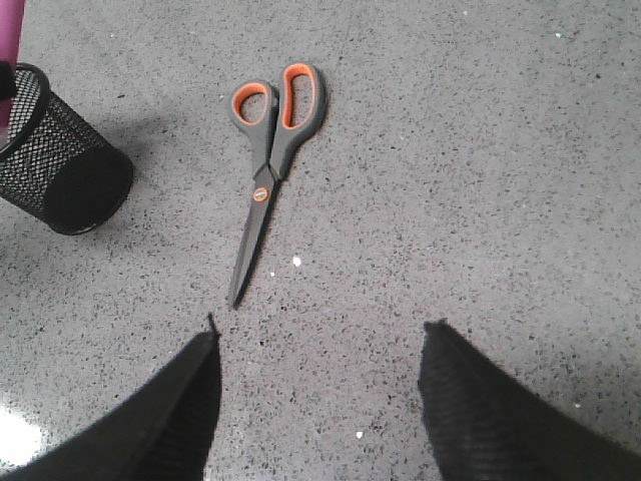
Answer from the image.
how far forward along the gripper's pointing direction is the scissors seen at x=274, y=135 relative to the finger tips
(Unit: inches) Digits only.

10.3

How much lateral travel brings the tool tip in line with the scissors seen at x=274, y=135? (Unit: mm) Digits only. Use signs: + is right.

-33

